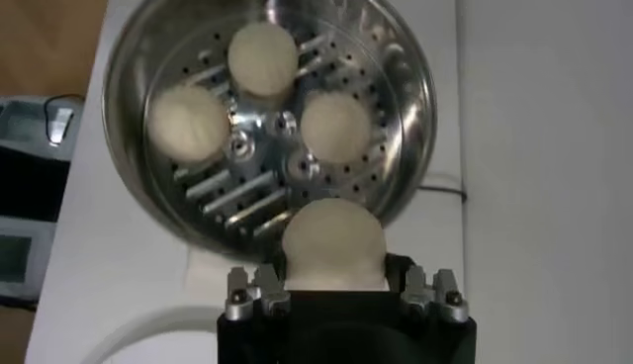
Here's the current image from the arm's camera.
I need to know which is nearer the camera, pixel (293, 97) or pixel (97, 212).
=> Pixel (293, 97) and pixel (97, 212) differ in depth, and the closer of them is pixel (293, 97).
What depth would a depth sensor at the camera report for pixel (342, 122)?
=> The z-distance from the camera to pixel (342, 122) is 33.1 cm.
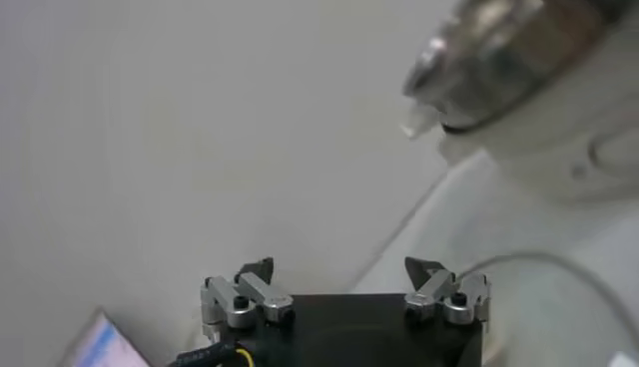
I need to know which is nearer the camera, pixel (323, 154) or pixel (579, 55).
=> Pixel (323, 154) and pixel (579, 55) differ in depth, and the closer of them is pixel (579, 55).
What depth would a depth sensor at the camera report for pixel (319, 241)?
=> The z-distance from the camera to pixel (319, 241) is 75.4 cm.
